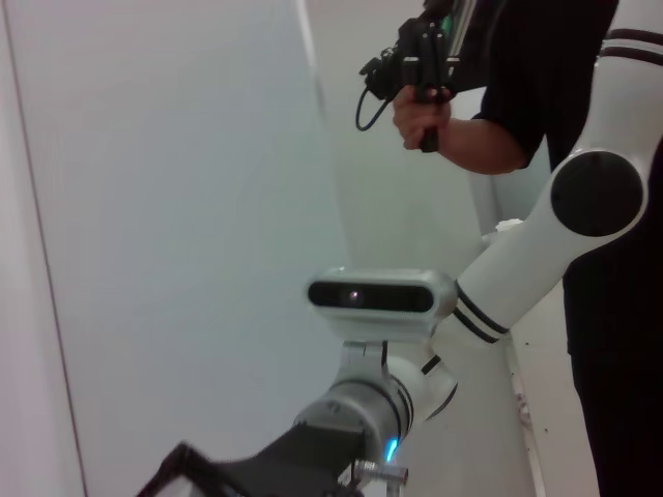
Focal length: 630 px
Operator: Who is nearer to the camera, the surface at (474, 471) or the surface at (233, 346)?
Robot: The surface at (233, 346).
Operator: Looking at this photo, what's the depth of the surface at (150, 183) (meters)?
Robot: 0.808 m.
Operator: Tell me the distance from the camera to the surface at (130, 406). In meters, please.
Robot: 0.811 m.
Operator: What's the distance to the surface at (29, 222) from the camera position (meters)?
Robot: 0.810 m.
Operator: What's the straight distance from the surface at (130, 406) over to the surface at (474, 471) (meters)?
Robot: 1.137 m.
